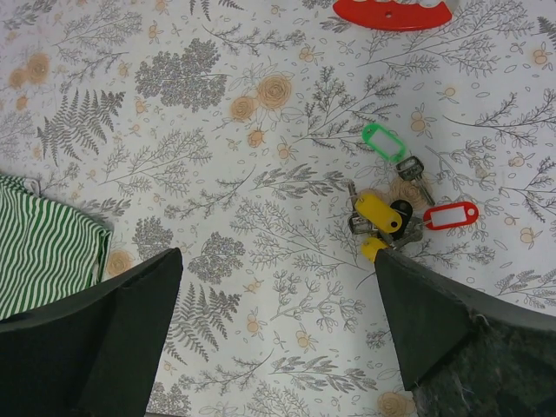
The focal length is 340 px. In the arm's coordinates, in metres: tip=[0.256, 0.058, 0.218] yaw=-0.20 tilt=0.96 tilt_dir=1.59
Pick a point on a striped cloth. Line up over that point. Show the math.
Striped cloth: at (55, 248)
Spot straight below the gripper: (343, 240)
Error right in the image: about -0.380 m
Error up in the image: about -0.012 m
Image right, in the arm's axes = (cos(yaw), sin(yaw)) = (cos(-0.20), sin(-0.20)) = (0.980, -0.199)
Image up, in the arm's axes = (-sin(yaw), cos(yaw)) = (0.199, 0.980)
Move = error right * image right + error up * image up = -0.380 * (0.980, -0.199) + (-0.012) * (0.199, 0.980) = (-0.375, 0.064) m
Target = tip + move = (0.256, 0.058) + (-0.375, 0.064) = (-0.119, 0.122) m
Length of the move = sqrt((-0.375)^2 + 0.064^2) = 0.380 m
Already lined up (within 0.02 m)? 0.380 >= 0.02, so no
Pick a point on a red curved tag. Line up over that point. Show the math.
Red curved tag: at (391, 15)
Spot straight below the gripper: (343, 240)
Error right in the image: about 0.053 m
Error up in the image: about 0.229 m
Image right, in the arm's axes = (cos(yaw), sin(yaw)) = (cos(-0.20), sin(-0.20)) = (0.980, -0.199)
Image up, in the arm's axes = (-sin(yaw), cos(yaw)) = (0.199, 0.980)
Move = error right * image right + error up * image up = 0.053 * (0.980, -0.199) + 0.229 * (0.199, 0.980) = (0.098, 0.214) m
Target = tip + move = (0.256, 0.058) + (0.098, 0.214) = (0.354, 0.272) m
Length of the move = sqrt(0.098^2 + 0.214^2) = 0.235 m
Already lined up (within 0.02 m)? 0.235 >= 0.02, so no
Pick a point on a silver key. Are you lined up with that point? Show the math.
Silver key: at (410, 169)
Spot straight below the gripper: (343, 240)
Error right in the image: about 0.066 m
Error up in the image: about 0.070 m
Image right, in the arm's axes = (cos(yaw), sin(yaw)) = (cos(-0.20), sin(-0.20)) = (0.980, -0.199)
Image up, in the arm's axes = (-sin(yaw), cos(yaw)) = (0.199, 0.980)
Move = error right * image right + error up * image up = 0.066 * (0.980, -0.199) + 0.070 * (0.199, 0.980) = (0.079, 0.055) m
Target = tip + move = (0.256, 0.058) + (0.079, 0.055) = (0.335, 0.113) m
Length of the move = sqrt(0.079^2 + 0.055^2) = 0.096 m
Lined up (within 0.02 m)? 0.096 >= 0.02, so no
